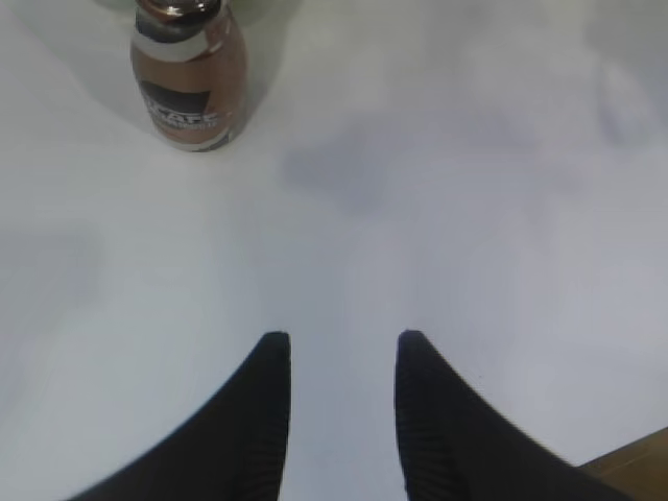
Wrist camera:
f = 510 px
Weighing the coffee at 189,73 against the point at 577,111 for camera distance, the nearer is the coffee at 189,73.
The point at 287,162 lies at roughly 34 cm from the camera.
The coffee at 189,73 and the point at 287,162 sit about 11 cm from each other.
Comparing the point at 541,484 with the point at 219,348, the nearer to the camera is the point at 541,484.
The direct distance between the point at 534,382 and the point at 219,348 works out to 21 cm.
